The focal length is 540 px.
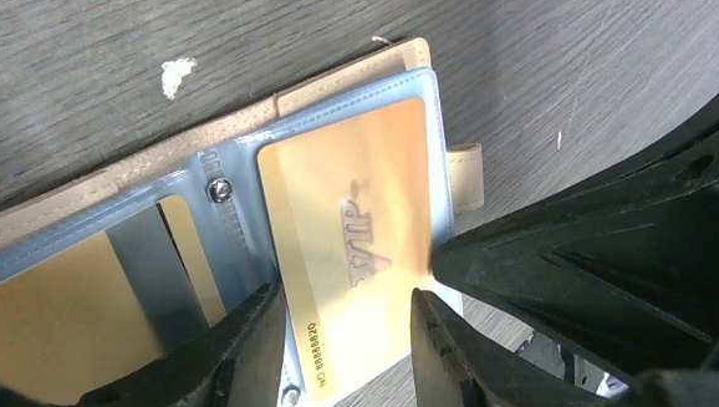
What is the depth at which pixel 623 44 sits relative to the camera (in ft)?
0.894

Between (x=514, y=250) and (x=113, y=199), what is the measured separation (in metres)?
0.111

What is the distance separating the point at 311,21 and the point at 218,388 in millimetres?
98

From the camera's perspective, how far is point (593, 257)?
15.4cm

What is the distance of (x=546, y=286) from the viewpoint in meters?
0.163

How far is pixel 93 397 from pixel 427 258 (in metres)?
0.122

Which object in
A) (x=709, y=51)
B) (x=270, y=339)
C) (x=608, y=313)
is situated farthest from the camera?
(x=709, y=51)

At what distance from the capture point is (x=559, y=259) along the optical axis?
0.158 metres

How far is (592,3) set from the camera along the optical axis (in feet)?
0.792

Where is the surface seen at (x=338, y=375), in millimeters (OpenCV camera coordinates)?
(-7, 55, 169)

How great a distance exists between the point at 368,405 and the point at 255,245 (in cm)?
9.2

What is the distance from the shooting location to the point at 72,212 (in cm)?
11.1

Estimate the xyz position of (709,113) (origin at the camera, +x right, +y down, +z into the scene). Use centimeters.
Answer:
(9.4, -2.4, 14.5)

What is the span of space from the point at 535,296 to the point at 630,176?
0.045m

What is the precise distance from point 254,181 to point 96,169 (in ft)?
0.121

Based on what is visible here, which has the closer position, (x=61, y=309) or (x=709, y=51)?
(x=61, y=309)

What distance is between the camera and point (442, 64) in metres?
0.181

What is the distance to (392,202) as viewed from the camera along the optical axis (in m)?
0.162

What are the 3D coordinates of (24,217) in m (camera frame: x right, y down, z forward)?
(-0.066, 0.003, 0.105)

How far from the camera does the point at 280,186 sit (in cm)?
13.9

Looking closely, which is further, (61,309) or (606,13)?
(606,13)

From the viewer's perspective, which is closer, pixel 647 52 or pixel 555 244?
pixel 555 244

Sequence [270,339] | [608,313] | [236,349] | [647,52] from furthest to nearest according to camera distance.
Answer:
[647,52] → [608,313] → [270,339] → [236,349]
